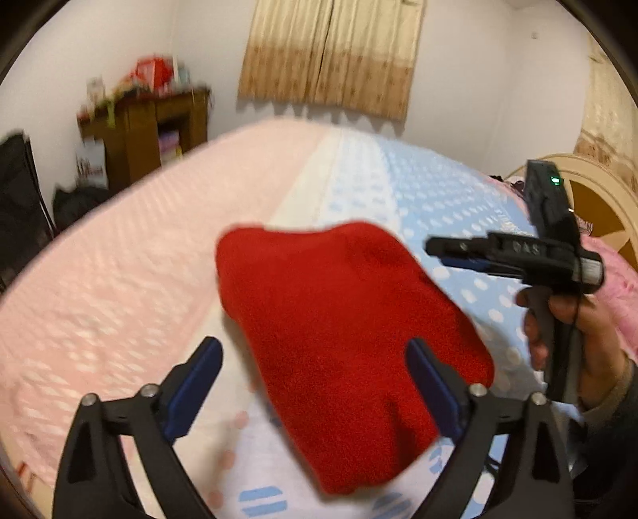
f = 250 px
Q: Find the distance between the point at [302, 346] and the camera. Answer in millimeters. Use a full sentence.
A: Measured from the camera, the point at [302, 346] is 137 millimeters away.
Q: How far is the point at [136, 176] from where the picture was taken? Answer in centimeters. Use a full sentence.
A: Seen from the camera, the point at [136, 176] lies at a depth of 117.0 centimeters.
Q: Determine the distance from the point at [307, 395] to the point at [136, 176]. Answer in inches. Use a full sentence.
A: The 3D distance between the point at [307, 395] and the point at [136, 176] comes to 65.8 inches.
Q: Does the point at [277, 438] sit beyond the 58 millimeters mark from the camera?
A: Yes.
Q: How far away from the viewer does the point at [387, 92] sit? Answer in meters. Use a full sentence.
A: The estimated depth of the point at [387, 92] from the camera is 1.565 meters.
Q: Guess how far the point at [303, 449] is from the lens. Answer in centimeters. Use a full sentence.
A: From the lens, the point at [303, 449] is about 10.4 centimeters away.
